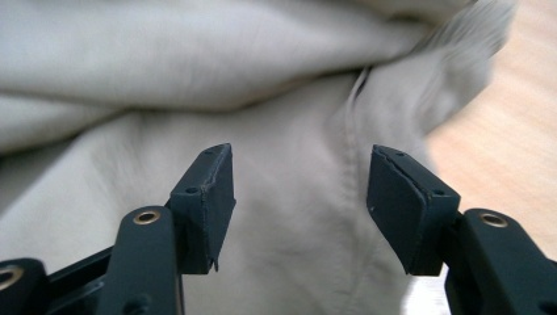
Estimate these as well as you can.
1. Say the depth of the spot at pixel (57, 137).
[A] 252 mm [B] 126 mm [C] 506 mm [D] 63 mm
[B] 126 mm
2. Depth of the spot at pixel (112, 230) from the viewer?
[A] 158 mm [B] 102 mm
[B] 102 mm
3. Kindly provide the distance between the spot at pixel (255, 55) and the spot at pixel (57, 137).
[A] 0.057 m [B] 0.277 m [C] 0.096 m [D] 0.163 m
[C] 0.096 m
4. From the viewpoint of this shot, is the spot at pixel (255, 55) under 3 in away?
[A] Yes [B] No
[B] No
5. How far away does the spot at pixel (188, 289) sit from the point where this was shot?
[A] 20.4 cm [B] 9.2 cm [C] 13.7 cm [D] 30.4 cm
[B] 9.2 cm
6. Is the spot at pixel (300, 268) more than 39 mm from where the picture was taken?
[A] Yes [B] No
[A] Yes
